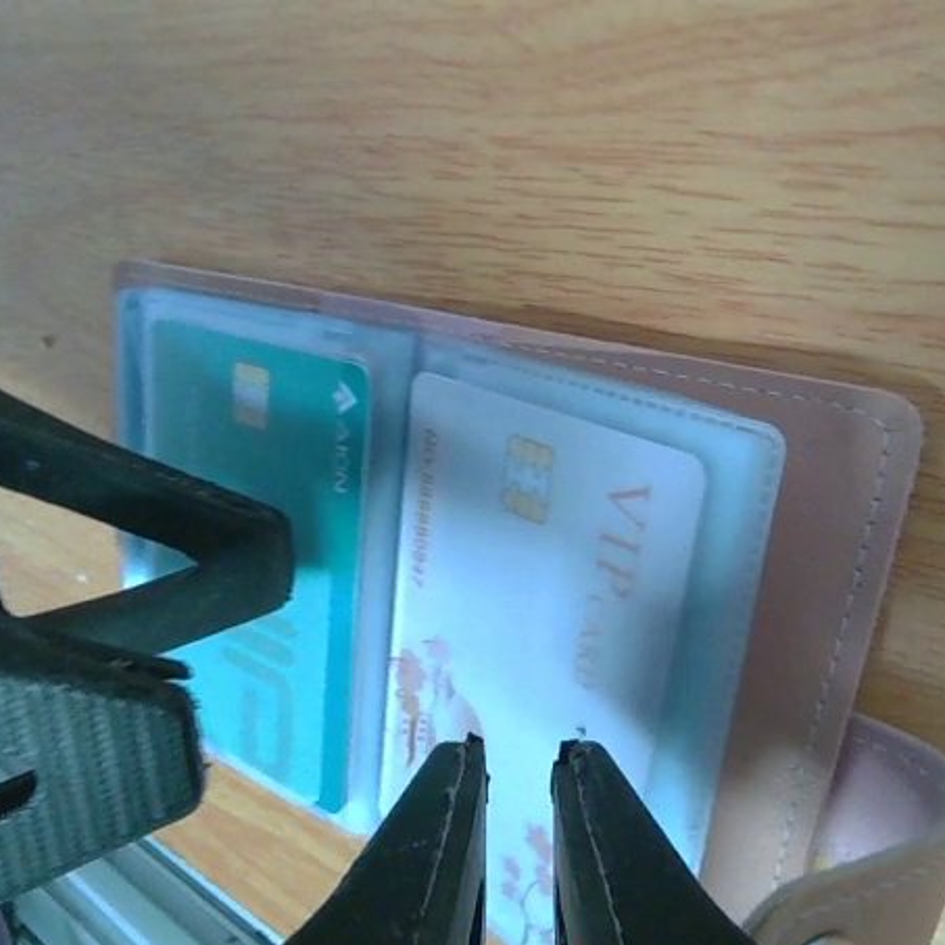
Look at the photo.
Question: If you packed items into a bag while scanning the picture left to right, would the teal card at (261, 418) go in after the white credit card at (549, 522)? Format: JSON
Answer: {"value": "no"}

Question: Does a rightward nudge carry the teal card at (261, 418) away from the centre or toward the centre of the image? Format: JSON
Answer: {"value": "toward the centre"}

